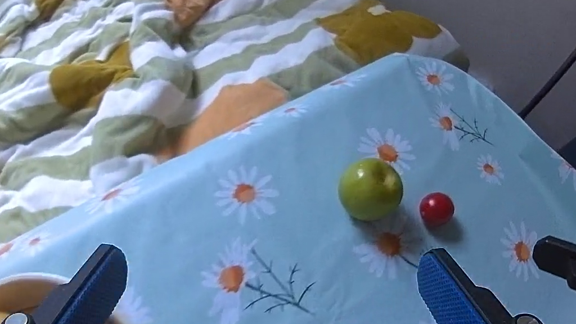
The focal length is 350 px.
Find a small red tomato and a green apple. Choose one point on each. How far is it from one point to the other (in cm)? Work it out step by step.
Small red tomato: pixel (437, 207), depth: about 27.4 cm
Green apple: pixel (371, 189), depth: about 25.4 cm
Difference across the image: about 7.1 cm
Depth difference = 27.4 - 25.4 = 2.0 cm
Total distance = sqrt(difference across the image^2 + depth difference^2) = sqrt(7.1^2 + 2.0^2) = 7.4 cm
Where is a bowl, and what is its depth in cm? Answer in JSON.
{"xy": [15, 293], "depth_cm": 19.0}
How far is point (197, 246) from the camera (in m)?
0.263
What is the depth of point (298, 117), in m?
0.352
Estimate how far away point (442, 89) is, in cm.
40.2
